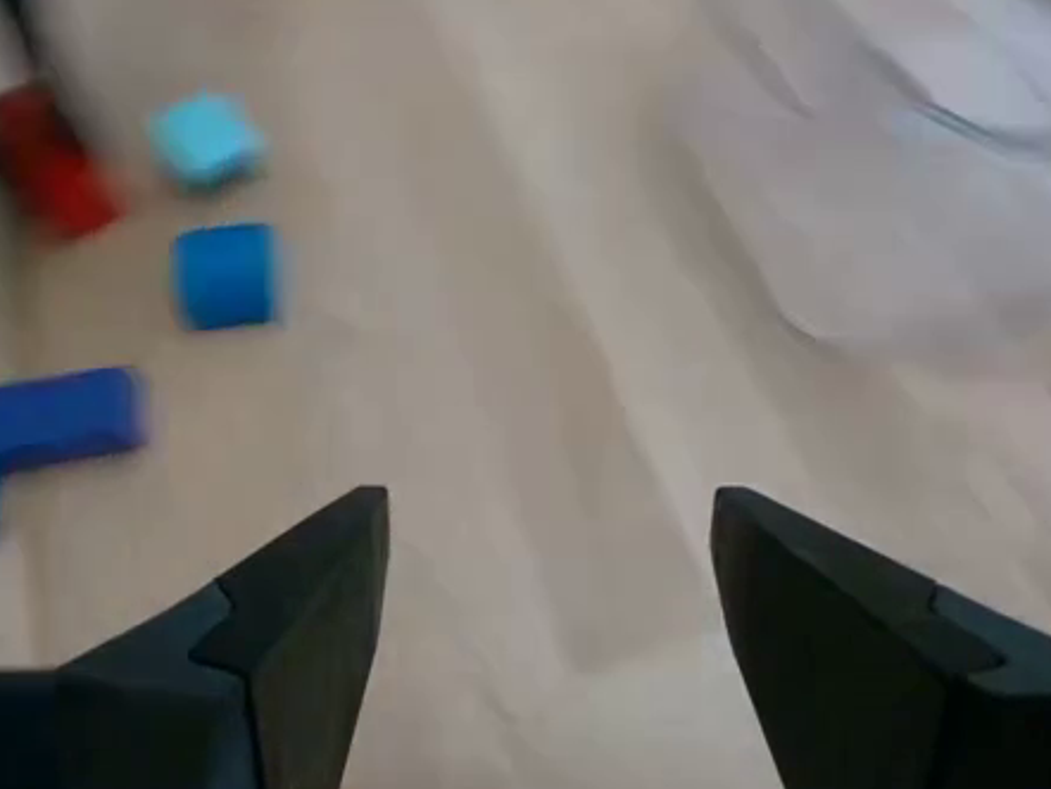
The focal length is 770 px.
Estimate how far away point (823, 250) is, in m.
0.29
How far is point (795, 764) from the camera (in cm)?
8.4
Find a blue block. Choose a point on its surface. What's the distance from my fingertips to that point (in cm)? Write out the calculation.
Where the fingertips would meet: pixel (555, 515), depth ≈ 10.9 cm
Blue block: pixel (32, 424), depth ≈ 24.0 cm
Ahead = object depth - fingertip depth = 24.0 - 10.9 = 13.1 cm
Right of the fingertips ≈ -15.1 cm
Down from the fingertips ≈ -0.6 cm
Straight-line distance = sqrt(ahead^2 + right^2 + down^2) = sqrt(13.1^2 + (-15.1)^2 + (-0.6)^2) = 20.0 cm
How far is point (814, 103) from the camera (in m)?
0.33
